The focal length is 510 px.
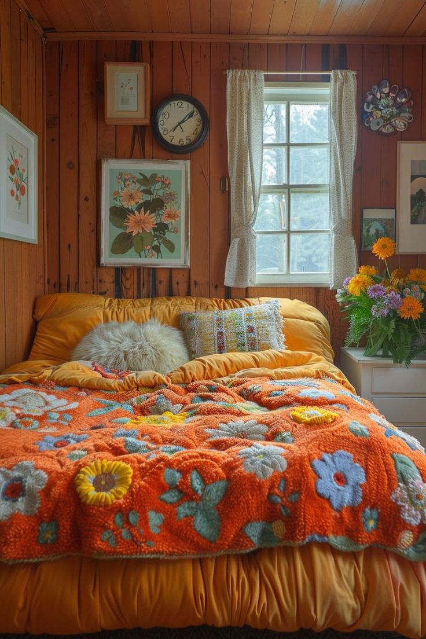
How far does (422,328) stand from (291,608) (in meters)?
1.88

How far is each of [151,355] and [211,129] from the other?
4.90ft

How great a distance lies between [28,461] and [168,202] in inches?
84.3

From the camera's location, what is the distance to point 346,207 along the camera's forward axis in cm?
300

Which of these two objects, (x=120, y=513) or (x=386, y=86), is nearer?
(x=120, y=513)

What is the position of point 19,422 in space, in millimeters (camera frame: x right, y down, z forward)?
(-646, 343, 1692)

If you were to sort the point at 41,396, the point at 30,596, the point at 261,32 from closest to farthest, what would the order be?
the point at 30,596 → the point at 41,396 → the point at 261,32

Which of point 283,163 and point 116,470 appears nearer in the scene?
point 116,470

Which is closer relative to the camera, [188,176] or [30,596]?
[30,596]

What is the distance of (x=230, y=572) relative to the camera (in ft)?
3.68

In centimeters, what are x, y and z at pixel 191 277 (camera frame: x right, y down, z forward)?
(-13, -26, 312)

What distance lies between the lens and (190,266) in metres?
3.10

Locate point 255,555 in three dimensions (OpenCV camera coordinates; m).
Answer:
(0.10, 0.54, 1.15)

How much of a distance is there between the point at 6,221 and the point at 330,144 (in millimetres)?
1887

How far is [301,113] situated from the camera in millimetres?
3125

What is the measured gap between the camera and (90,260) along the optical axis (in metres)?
3.10

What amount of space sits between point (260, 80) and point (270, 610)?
2787 millimetres

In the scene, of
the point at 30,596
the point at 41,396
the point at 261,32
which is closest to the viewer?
the point at 30,596

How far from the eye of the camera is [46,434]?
5.03 feet

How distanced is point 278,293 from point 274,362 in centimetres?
80

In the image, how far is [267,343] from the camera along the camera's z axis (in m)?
2.58

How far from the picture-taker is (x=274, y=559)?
1136 millimetres

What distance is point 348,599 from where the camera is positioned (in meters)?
1.12
